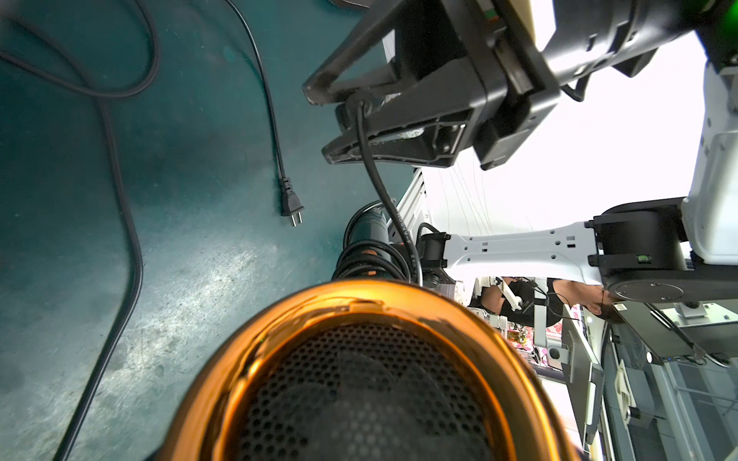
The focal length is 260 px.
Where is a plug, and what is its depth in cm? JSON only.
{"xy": [293, 207], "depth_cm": 32.4}
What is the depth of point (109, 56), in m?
0.19
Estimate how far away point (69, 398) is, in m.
0.17
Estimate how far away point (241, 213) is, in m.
0.28
